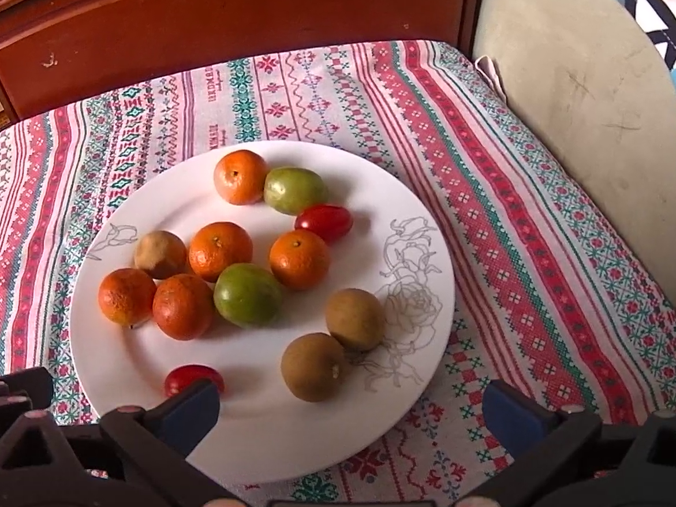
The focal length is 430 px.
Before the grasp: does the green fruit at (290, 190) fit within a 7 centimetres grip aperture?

Yes.

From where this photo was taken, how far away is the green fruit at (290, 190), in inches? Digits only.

9.0

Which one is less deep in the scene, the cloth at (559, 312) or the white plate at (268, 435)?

white plate

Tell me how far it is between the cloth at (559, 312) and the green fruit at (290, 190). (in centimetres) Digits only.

16.1

